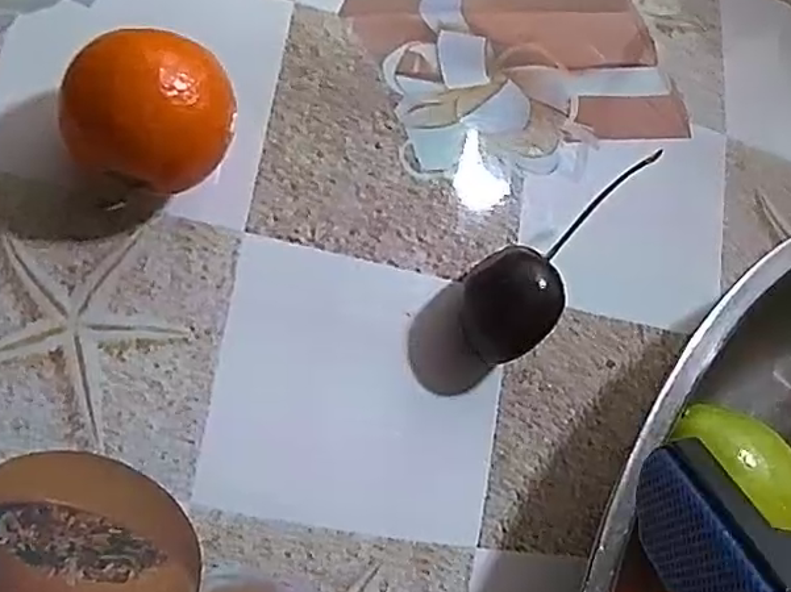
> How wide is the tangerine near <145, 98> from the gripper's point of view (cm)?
3.6
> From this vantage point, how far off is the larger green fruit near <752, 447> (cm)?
15.9
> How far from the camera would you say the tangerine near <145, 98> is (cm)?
15.2
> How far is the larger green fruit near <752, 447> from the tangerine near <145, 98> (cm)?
15.4
